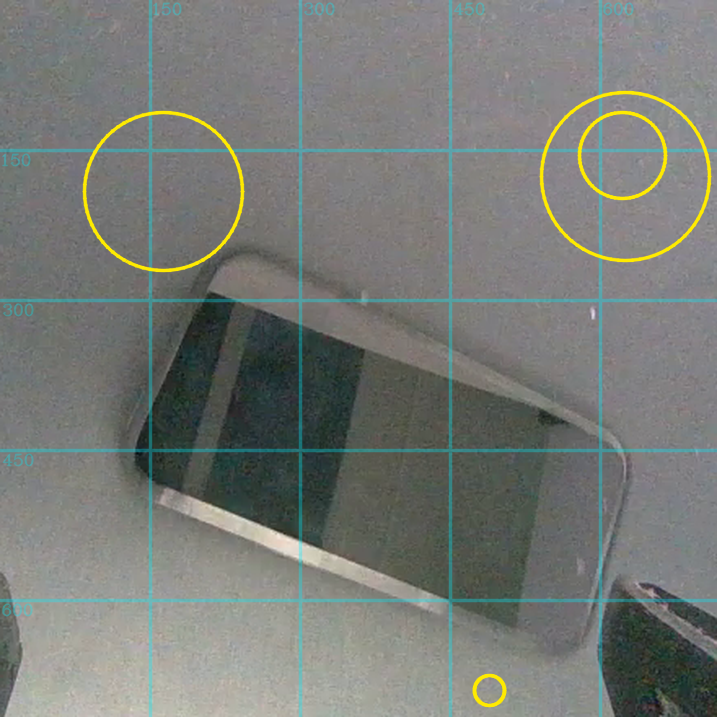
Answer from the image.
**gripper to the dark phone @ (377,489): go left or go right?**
Right

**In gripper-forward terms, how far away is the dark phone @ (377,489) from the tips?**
~8.8 cm

